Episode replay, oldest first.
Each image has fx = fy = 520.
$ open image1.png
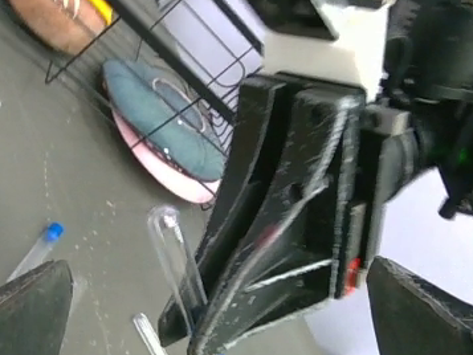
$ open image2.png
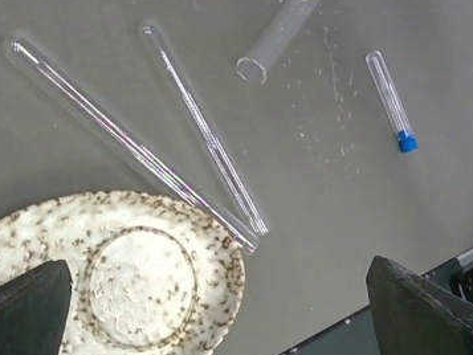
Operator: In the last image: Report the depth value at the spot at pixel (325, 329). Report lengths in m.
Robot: 0.354 m
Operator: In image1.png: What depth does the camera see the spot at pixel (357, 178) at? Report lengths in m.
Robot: 0.236 m
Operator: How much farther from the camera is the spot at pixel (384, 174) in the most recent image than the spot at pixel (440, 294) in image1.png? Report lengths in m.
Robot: 0.312 m
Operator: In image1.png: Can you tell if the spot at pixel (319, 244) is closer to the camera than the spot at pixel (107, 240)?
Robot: Yes
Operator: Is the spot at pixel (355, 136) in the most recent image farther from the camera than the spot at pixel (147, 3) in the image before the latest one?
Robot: No
